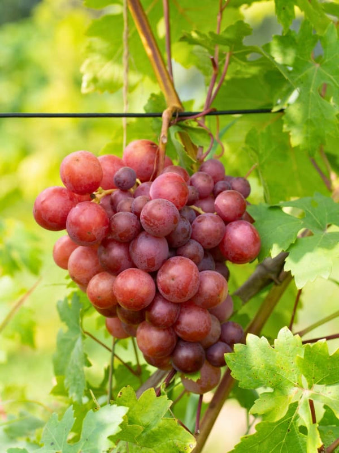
Operator: Please report the distance between the lens and the grape stem at <111, 371>.
Robot: 49.8 cm
Operator: How far into the scene is the single grape at <178, 279>, counting from the camera?
Robot: 41.0 cm
Operator: Where along the depth axis is the grape leaf at <71, 348>, counting from the camera?
Robot: 52.0 cm
Operator: Is the surface at <86, 260> more in the foreground than the surface at <239, 50>? Return a boolean.
Robot: true
Operator: From the camera, how far is the surface at <272, 363>?
Robot: 40.3 cm
Operator: Looking at this photo, what's the depth of the surface at <72, 184>?
Robot: 42.8 cm
